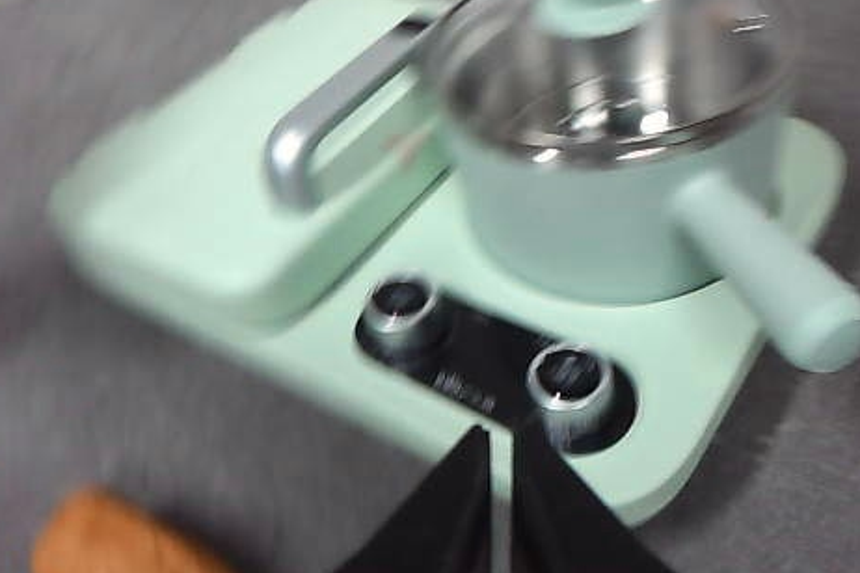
the depth at the mint-green steamer pot located at 607,84? Answer: approx. 36.0 cm
The mint-green steamer pot located at 607,84, left or right of the fingertips, and how much? Answer: right: 4.7 cm
